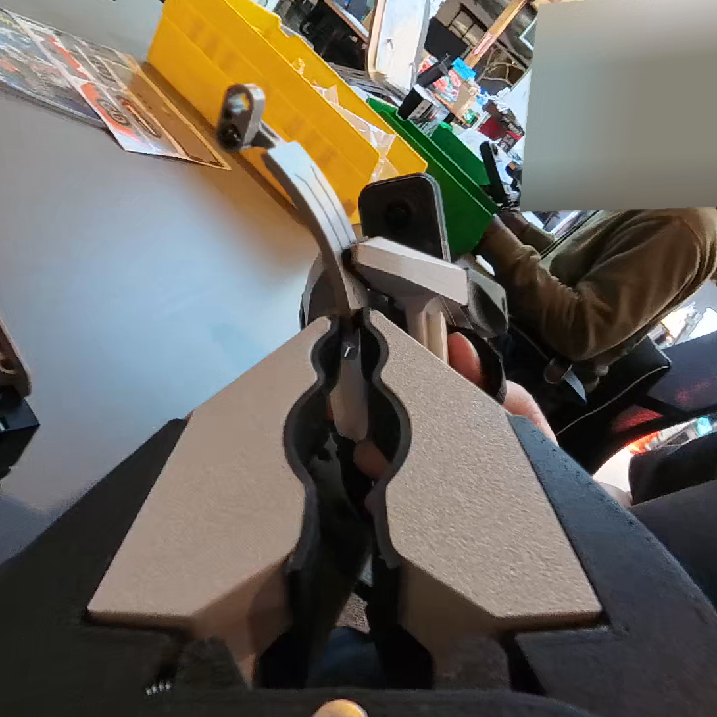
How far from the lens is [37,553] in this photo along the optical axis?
0.234ft

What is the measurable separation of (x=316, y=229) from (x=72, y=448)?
0.145 meters

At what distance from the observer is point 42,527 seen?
0.597 ft

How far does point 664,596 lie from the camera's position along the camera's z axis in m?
0.066

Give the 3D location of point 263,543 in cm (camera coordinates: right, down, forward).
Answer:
(-1.3, 2.5, 7.2)

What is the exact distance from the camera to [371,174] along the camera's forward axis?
1.709 feet

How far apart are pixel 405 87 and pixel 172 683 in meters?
1.645

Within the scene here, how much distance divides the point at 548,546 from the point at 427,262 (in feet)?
0.357

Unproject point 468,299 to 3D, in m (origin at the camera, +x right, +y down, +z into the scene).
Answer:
(0.039, -0.021, 0.188)

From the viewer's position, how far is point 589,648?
0.199 ft

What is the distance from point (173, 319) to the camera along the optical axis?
306 millimetres

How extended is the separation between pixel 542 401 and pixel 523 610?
1101 millimetres

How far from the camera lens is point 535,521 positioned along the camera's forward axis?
2.97 inches

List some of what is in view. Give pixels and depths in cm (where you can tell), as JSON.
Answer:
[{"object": "olive hoodie", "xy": [613, 280], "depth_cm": 94.5}, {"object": "green bin", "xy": [448, 171]}, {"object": "grey table", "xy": [134, 266], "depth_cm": 31.4}, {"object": "yellow bin", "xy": [264, 75]}]

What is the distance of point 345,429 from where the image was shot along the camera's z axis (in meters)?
0.184
